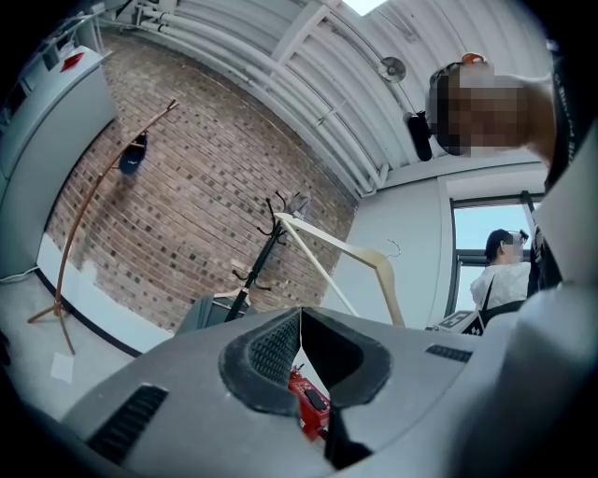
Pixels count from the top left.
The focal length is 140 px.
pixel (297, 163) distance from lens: 136.6 centimetres.
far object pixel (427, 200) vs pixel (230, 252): Pixel (427, 200).
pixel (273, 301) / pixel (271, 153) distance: 137.8 centimetres.
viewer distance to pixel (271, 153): 120.9 centimetres.
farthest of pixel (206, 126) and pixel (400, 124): Pixel (400, 124).
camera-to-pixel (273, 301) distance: 120.3 centimetres.
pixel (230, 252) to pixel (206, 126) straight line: 109.8 centimetres.
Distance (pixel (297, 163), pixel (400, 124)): 120.6 centimetres.
